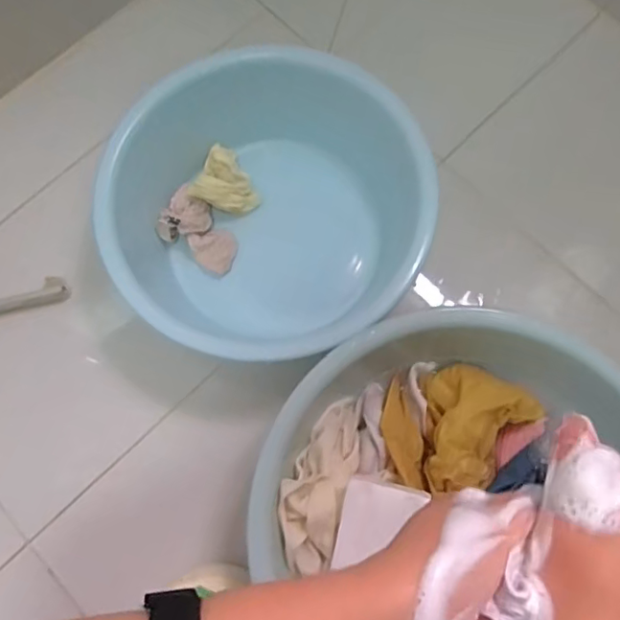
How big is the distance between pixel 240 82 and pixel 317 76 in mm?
78

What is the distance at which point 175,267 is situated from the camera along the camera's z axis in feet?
2.082

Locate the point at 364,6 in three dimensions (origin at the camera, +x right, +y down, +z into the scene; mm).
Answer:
(71, -394, 742)

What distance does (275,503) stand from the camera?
46.9 centimetres

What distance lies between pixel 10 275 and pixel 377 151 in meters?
0.457

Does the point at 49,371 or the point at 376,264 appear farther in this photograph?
the point at 49,371

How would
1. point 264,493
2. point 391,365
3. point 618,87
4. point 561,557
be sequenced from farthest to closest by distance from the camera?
point 618,87
point 391,365
point 264,493
point 561,557

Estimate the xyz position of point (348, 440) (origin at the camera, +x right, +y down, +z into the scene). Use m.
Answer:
(0.034, 0.115, 0.511)

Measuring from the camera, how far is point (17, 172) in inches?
29.97

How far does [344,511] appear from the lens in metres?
0.461

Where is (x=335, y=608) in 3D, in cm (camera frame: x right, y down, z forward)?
(1.1, 12.7, 24.5)

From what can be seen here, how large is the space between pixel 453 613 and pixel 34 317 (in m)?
0.590

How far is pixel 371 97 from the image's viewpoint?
566 mm

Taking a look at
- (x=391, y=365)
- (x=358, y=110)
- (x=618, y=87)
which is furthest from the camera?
(x=618, y=87)

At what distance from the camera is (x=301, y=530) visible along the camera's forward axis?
0.471 m

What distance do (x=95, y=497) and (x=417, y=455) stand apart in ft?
1.090

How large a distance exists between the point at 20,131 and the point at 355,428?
579 millimetres

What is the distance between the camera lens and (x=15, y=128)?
0.738m

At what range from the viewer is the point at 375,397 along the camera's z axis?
527 mm

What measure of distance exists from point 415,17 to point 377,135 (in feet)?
0.901

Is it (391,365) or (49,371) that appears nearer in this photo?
(391,365)

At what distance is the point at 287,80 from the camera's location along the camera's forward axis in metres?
0.574

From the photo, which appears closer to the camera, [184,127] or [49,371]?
[184,127]
